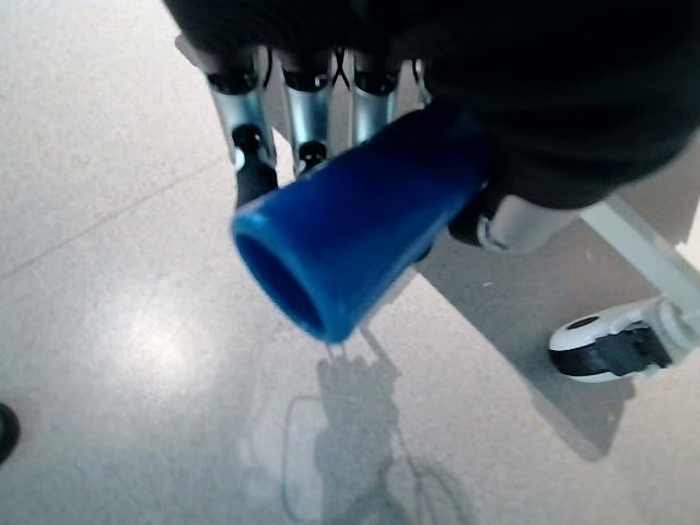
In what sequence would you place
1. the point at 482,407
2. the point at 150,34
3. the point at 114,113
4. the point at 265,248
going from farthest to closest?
the point at 150,34 > the point at 114,113 > the point at 482,407 > the point at 265,248

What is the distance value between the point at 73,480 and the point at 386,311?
1.094ft

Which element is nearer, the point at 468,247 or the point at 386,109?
the point at 386,109

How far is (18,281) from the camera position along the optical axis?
33.6 centimetres

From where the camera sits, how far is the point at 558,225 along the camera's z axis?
0.310ft

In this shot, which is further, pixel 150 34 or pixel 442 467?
pixel 150 34

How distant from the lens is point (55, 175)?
1.272ft

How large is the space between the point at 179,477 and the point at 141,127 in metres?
0.41

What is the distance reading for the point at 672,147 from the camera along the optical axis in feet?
0.27

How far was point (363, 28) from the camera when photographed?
0.216 feet

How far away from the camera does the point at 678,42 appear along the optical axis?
62 mm

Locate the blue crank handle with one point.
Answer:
(350,240)

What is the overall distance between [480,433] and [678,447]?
11.45 inches

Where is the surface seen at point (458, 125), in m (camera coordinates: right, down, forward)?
(0.028, -0.043, 0.094)

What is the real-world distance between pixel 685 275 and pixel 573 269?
0.18m

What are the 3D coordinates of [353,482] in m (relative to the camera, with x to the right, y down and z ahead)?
(-0.003, 0.199, 0.339)

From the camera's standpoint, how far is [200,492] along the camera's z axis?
30.7cm

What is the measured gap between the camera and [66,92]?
0.43 m
